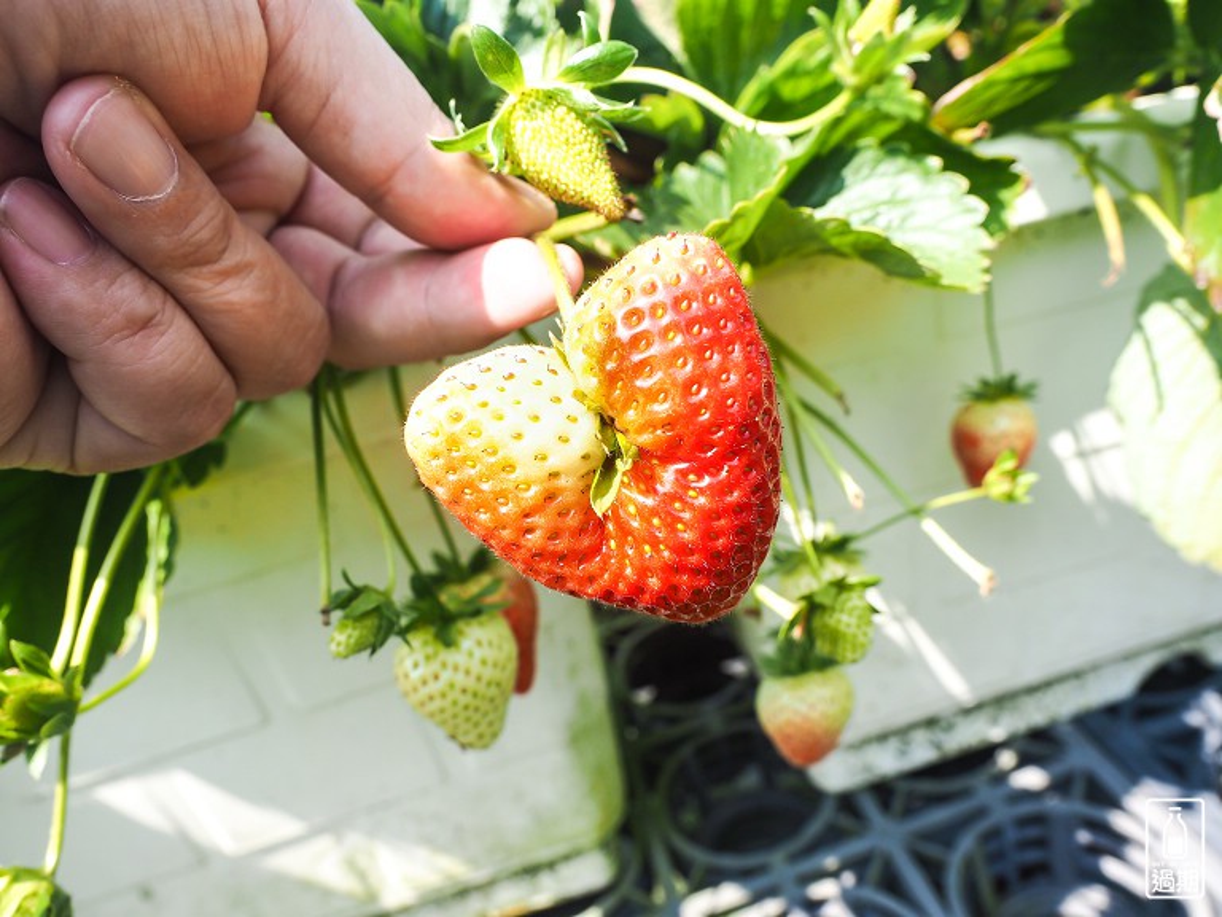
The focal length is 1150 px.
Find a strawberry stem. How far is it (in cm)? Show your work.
Pixel: (320, 489)
Edge pixels: (323, 368), (326, 607)
Size in pixels = √((326 - 323)² + (607 - 368)²) = 239 px
True size ≈ 4.9 cm
Depth = focal length · true size / size in pixels = 1150 · 4.9 / 239 = 23.6 cm
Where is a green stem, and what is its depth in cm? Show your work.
Pixel: (729, 109)
Edge pixels: (618, 77), (831, 118)
Size in pixels = √((831 - 618)² + (118 - 77)²) = 217 px
True size ≈ 4.1 cm
Depth = focal length · true size / size in pixels = 1150 · 4.1 / 217 = 21.7 cm
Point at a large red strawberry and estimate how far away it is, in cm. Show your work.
Pixel: (621, 441)
Edge pixels: (481, 537), (761, 339)
Size in pixels = √((761 - 481)² + (537 - 339)²) = 343 px
True size ≈ 4.7 cm
Depth = focal length · true size / size in pixels = 1150 · 4.7 / 343 = 15.8 cm
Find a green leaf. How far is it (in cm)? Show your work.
Pixel: (882, 218)
Edge pixels: (774, 209), (987, 234)
Size in pixels = √((987 - 774)² + (234 - 209)²) = 214 px
True size ≈ 4.3 cm
Depth = focal length · true size / size in pixels = 1150 · 4.3 / 214 = 23.1 cm
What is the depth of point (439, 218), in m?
0.204
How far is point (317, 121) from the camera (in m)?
0.195
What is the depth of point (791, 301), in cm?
27.9
